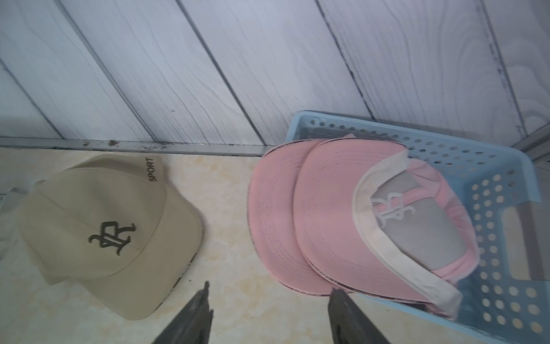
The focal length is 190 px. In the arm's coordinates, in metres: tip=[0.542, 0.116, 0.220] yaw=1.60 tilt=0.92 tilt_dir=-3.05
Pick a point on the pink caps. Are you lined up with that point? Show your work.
Pink caps: pixel (342, 214)
Where the gripper would land if lowered vertically: (283, 287)
Offset right in the picture: about 0.070 m
Offset up in the picture: about 0.069 m
Picture right, in the arm's axes = (cos(yaw), sin(yaw)) = (cos(1.60), sin(1.60)) = (-0.029, 1.000)
Picture up, in the arm's axes = (-sin(yaw), cos(yaw)) = (-1.000, -0.029)
Move = offset right * picture right + offset up * picture up = 0.070 * (-0.029, 1.000) + 0.069 * (-1.000, -0.029) = (-0.071, 0.068) m
New position = tip + move = (0.542, 0.116) + (-0.071, 0.068) = (0.471, 0.184) m
Distance to move = sqrt((-0.071)^2 + 0.068^2) = 0.098 m
Lined up (within 0.02 m)? 0.098 >= 0.02, so no
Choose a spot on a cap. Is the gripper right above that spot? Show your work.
Cap: pixel (104, 226)
Where the gripper would land if lowered vertically: (283, 287)
Offset right in the picture: about -0.221 m
Offset up in the picture: about 0.062 m
Picture right, in the arm's axes = (cos(yaw), sin(yaw)) = (cos(1.60), sin(1.60)) = (-0.029, 1.000)
Picture up, in the arm's axes = (-sin(yaw), cos(yaw)) = (-1.000, -0.029)
Move = offset right * picture right + offset up * picture up = -0.221 * (-0.029, 1.000) + 0.062 * (-1.000, -0.029) = (-0.056, -0.223) m
New position = tip + move = (0.542, 0.116) + (-0.056, -0.223) = (0.486, -0.107) m
Distance to move = sqrt((-0.056)^2 + (-0.223)^2) = 0.230 m
Lined up (within 0.02 m)? 0.230 >= 0.02, so no
